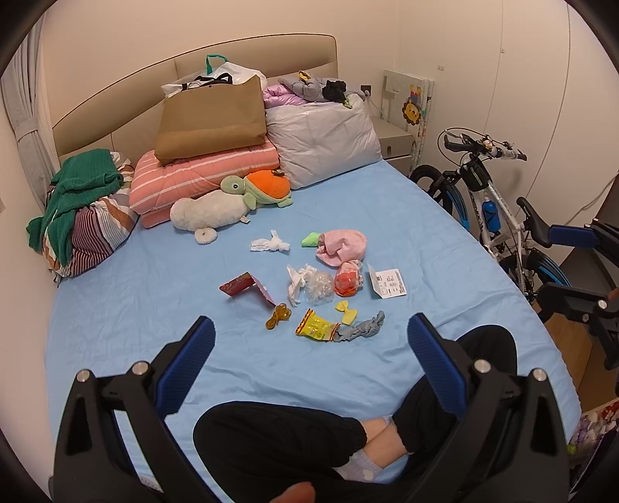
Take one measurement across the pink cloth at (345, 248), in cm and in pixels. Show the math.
Real size ≈ 13.4 cm
Opposite edges: (317, 248), (366, 248)
Size in pixels = 366 − 317 = 49 px
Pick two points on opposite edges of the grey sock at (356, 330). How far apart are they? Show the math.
Real size ≈ 12.8 cm
Opposite edges: (332, 340), (384, 320)
Size in pixels = √((384 − 332)² + (340 − 320)²) = 56 px
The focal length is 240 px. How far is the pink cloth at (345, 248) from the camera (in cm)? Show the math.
Depth = focal length × real size / size in pixels = 240 × 13.4 / 49 = 65.6 cm
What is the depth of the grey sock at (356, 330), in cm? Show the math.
Depth = focal length × real size / size in pixels = 240 × 12.8 / 56 = 54.9 cm
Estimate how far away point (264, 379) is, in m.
0.45
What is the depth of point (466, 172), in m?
0.86
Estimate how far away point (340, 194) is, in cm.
86.5
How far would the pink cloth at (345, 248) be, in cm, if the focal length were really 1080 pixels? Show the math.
Depth = focal length × real size / size in pixels = 1080 × 13.4 / 49 = 295.3 cm
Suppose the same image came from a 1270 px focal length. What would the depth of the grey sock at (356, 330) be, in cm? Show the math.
Depth = focal length × real size / size in pixels = 1270 × 12.8 / 56 = 290.3 cm
